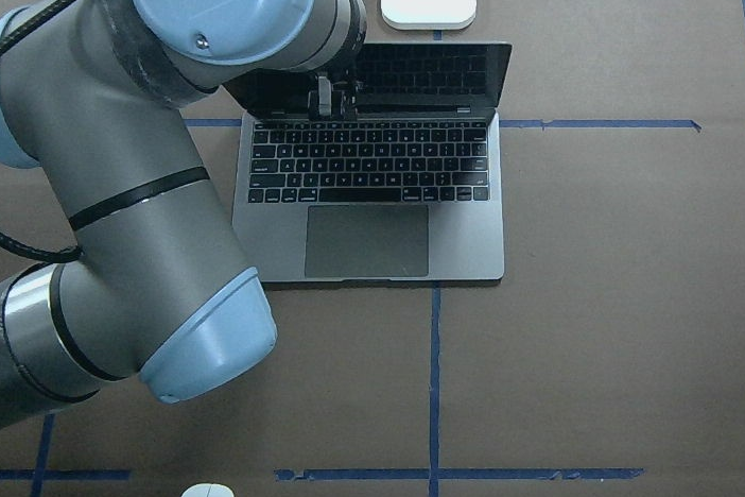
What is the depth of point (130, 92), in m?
0.373
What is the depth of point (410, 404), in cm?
78.3
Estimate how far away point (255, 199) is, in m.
0.854
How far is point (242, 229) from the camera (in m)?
0.834
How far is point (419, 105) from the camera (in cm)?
89.5
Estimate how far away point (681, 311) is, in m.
0.821
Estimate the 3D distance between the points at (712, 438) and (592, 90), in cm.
42.3
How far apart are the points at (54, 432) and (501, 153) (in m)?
0.567
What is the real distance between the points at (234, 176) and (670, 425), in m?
0.556
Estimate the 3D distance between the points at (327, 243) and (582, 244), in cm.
28.7
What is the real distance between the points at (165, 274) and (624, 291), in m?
0.563
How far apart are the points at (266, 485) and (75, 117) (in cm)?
50.7
